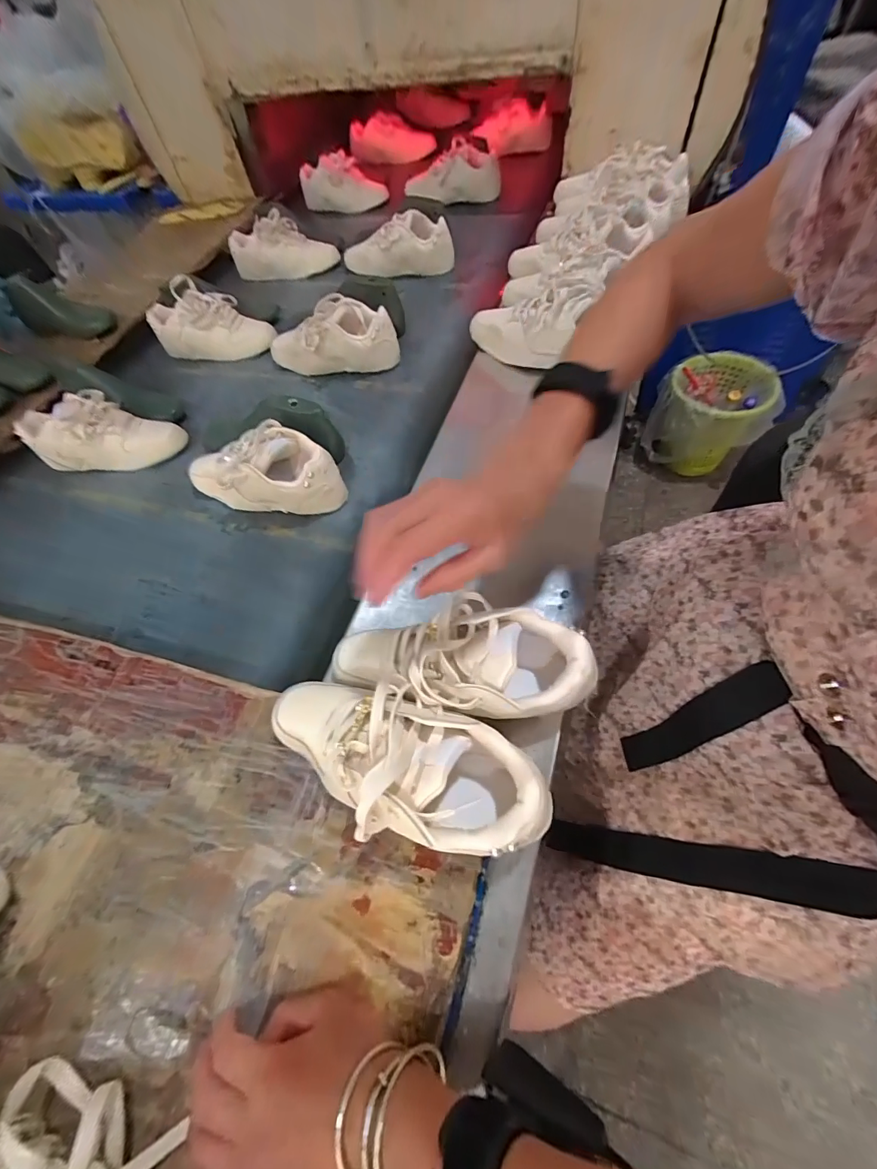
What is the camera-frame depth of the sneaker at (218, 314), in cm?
84.8
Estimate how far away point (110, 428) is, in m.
0.655
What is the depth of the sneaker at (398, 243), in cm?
93.9
